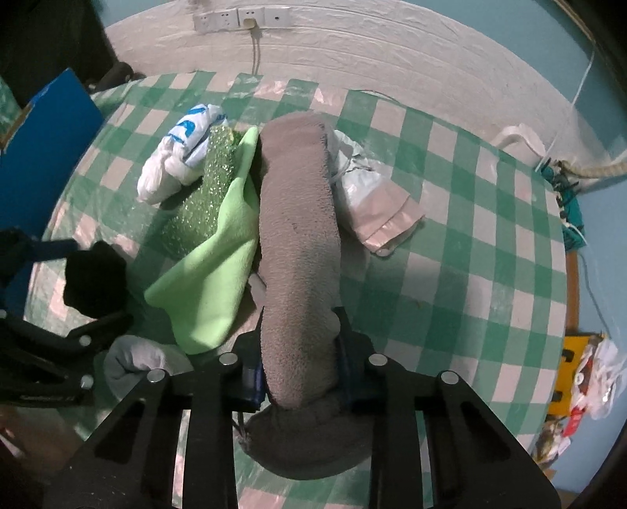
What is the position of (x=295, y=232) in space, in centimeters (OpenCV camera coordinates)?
(-0.3, -0.9, 10.5)

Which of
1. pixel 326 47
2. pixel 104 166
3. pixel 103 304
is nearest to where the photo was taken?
pixel 103 304

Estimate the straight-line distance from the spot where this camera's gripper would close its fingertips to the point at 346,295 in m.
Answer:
0.050

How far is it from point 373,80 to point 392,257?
2.317ft

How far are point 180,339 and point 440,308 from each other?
19.4 cm

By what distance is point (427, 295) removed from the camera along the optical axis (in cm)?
16.7

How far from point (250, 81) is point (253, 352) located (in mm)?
250

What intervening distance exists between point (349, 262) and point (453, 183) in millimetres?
131

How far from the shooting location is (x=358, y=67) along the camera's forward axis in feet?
1.856

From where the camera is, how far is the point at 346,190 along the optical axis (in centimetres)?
14.7

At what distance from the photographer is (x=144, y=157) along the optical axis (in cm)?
18.9

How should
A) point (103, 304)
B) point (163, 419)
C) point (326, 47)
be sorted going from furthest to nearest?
1. point (326, 47)
2. point (103, 304)
3. point (163, 419)

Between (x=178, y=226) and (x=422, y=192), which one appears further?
(x=422, y=192)

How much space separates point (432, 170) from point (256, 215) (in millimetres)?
167

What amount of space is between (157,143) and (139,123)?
0.162 ft

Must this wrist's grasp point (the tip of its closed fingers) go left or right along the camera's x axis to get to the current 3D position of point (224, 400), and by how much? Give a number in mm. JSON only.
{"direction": "left", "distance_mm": 24}

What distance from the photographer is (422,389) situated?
65 millimetres

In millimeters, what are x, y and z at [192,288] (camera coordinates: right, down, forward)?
(-69, 22, 139)

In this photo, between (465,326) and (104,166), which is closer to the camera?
(465,326)

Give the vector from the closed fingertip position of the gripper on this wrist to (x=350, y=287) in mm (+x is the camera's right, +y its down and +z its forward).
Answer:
(33, -13, 41)

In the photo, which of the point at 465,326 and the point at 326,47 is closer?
the point at 465,326

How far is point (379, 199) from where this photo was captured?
14.9cm

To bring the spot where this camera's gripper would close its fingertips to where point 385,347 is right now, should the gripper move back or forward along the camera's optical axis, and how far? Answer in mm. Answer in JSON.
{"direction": "forward", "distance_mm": 28}

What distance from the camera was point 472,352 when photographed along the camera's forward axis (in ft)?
0.493

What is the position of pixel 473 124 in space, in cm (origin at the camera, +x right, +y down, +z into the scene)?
(58.0, -44.1, 58.2)

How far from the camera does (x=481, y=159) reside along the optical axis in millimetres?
188

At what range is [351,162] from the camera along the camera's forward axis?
0.149m
